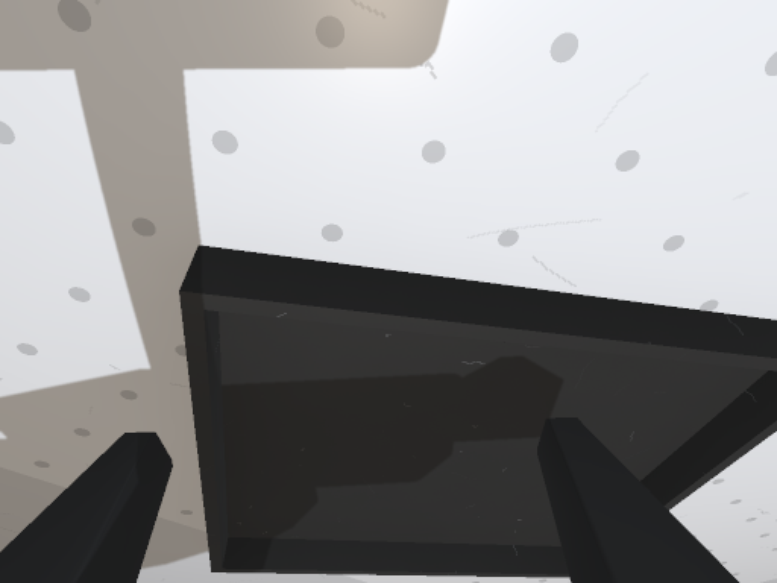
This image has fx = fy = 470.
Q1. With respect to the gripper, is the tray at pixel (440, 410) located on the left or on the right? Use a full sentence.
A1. Measured against the claw, the tray at pixel (440, 410) lies right.

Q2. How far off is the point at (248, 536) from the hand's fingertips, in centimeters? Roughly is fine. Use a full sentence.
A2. Right now, the point at (248, 536) is 13 cm from the gripper tips.

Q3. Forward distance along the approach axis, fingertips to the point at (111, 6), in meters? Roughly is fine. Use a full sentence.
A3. The remaining forward travel before the fingers are even with the point at (111, 6) is 0.02 m.

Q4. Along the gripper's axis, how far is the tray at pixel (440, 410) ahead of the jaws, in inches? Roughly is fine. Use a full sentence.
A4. Along the tool axis, the tray at pixel (440, 410) sits beyond the tool tip by 1 in.

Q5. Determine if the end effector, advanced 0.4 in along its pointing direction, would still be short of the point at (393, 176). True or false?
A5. True

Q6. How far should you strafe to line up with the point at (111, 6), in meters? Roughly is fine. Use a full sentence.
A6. The horizontal offset in the image from the tool tip to the point at (111, 6) is 0.03 m to the left.

